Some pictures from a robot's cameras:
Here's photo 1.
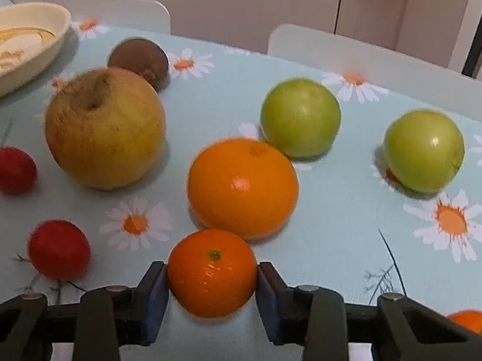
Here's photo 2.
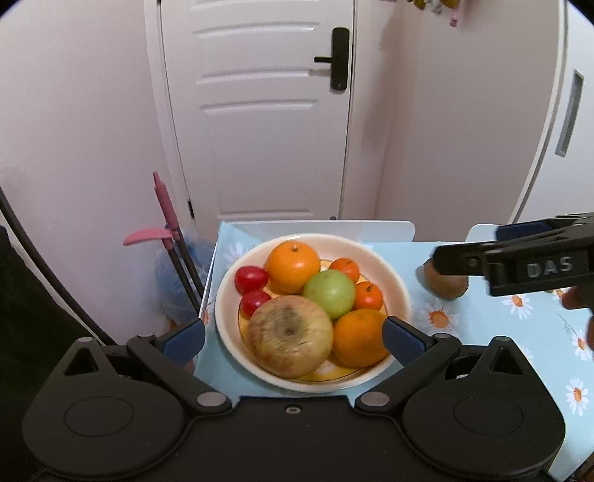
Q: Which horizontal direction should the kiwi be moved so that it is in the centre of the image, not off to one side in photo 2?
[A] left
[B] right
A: [A] left
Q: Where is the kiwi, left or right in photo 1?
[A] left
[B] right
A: [A] left
